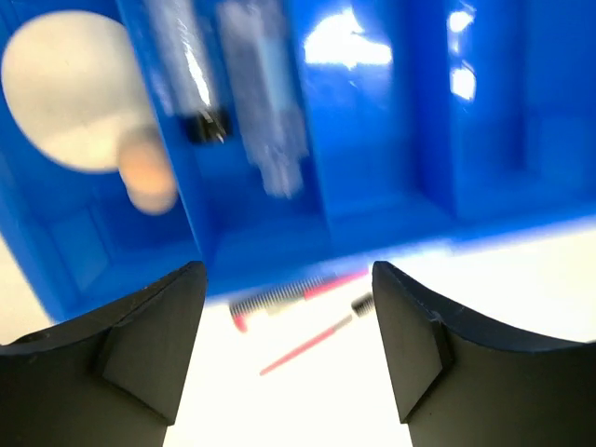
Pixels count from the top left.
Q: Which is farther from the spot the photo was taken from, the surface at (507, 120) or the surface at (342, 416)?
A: surface at (342, 416)
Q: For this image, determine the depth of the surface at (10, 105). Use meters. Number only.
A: 0.192
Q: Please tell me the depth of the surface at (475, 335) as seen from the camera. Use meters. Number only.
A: 0.072
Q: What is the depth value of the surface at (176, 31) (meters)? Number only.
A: 0.202
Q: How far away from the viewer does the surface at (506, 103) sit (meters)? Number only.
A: 0.261
